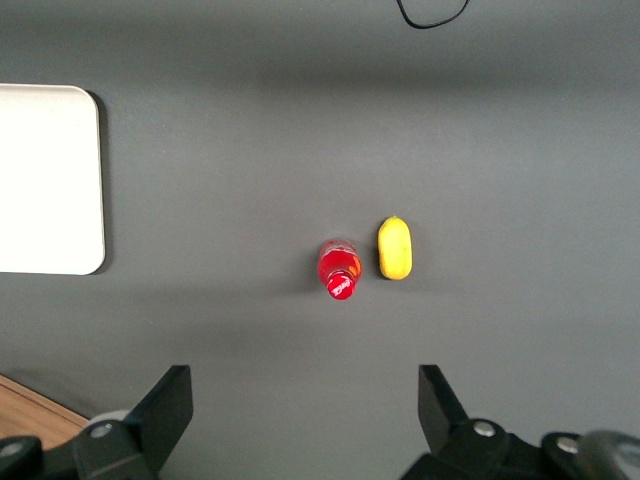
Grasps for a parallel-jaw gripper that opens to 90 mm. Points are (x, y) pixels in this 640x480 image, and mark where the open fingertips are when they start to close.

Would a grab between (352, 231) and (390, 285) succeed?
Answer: No

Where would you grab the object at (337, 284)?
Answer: [[315, 261], [368, 285]]

